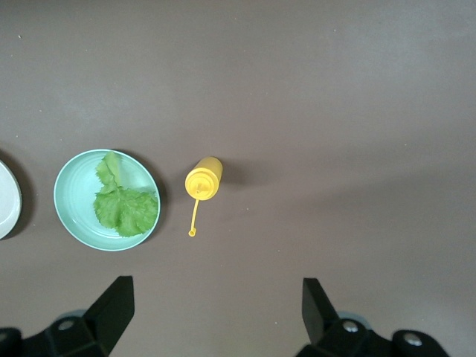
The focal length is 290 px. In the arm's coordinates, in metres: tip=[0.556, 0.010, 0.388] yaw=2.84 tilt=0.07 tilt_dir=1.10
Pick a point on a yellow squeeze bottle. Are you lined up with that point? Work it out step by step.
Yellow squeeze bottle: at (202, 181)
Where the gripper would land: (234, 172)
Offset right in the picture: about -0.042 m
Offset up in the picture: about 0.012 m, after correcting for the viewing angle (in raw pixels, the point is below the landing spot)
Picture right, in the arm's axes = (cos(yaw), sin(yaw)) = (cos(2.84), sin(2.84)) = (-0.955, 0.297)
Picture up, in the arm's axes = (-sin(yaw), cos(yaw)) = (-0.297, -0.955)
Move = offset right * picture right + offset up * picture up = -0.042 * (-0.955, 0.297) + 0.012 * (-0.297, -0.955) = (0.037, -0.024) m
Target = tip + move = (0.556, 0.010) + (0.037, -0.024) = (0.593, -0.014) m
Distance to move = sqrt(0.037^2 + (-0.024)^2) = 0.044 m
Lined up (within 0.02 m)? 0.044 >= 0.02, so no
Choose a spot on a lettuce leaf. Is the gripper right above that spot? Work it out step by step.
Lettuce leaf: at (128, 211)
Where the gripper would land: (234, 172)
Offset right in the picture: about -0.204 m
Offset up in the picture: about -0.072 m
Picture right, in the arm's axes = (cos(yaw), sin(yaw)) = (cos(2.84), sin(2.84)) = (-0.955, 0.297)
Picture up, in the arm's axes = (-sin(yaw), cos(yaw)) = (-0.297, -0.955)
Move = offset right * picture right + offset up * picture up = -0.204 * (-0.955, 0.297) + (-0.072) * (-0.297, -0.955) = (0.216, 0.008) m
Target = tip + move = (0.556, 0.010) + (0.216, 0.008) = (0.772, 0.018) m
Distance to move = sqrt(0.216^2 + 0.008^2) = 0.216 m
Lined up (within 0.02 m)? 0.216 >= 0.02, so no
